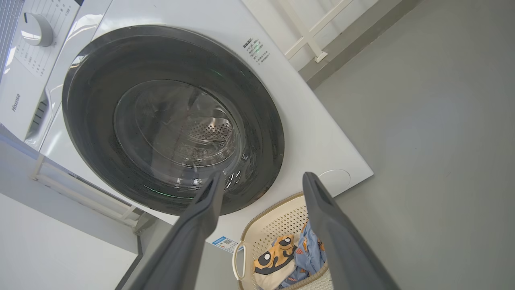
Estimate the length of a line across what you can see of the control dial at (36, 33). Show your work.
Physical size ≈ 5.6 cm
Opposite edges: (35, 46), (39, 14)
Size in the image = √((39 − 35)² + (46 − 14)²) = 32 px
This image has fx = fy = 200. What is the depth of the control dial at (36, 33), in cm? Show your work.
Distance from the camera = focal length × physical size ÷ size in the image = 200 × 5.6 ÷ 32 = 35.0 cm
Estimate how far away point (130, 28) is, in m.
0.302
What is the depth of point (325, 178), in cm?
54.4
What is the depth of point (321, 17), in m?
1.111
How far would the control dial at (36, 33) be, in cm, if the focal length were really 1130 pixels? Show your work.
Distance from the camera = focal length × physical size ÷ size in the image = 1130 × 5.6 ÷ 32 = 197.8 cm
